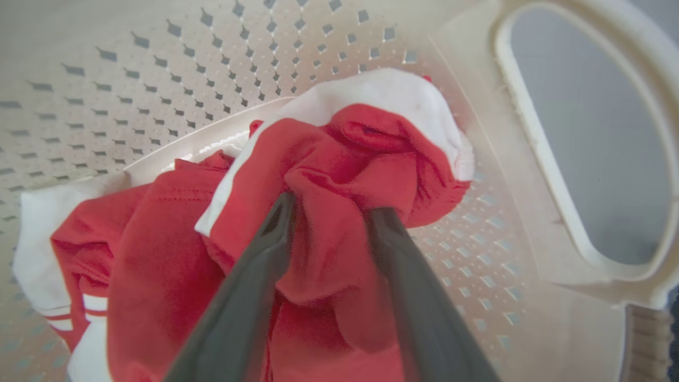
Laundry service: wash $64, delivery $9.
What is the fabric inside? The fabric is in a pale plastic basket.
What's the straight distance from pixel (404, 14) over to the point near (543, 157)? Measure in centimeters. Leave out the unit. 8.2
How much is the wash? The wash costs $64.
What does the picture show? Two dark gripper fingers are at some red and white fabric in a pale plastic basket with small holes.
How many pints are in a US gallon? There are 8 pints in a US gallon.
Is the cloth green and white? No, it's red and white.
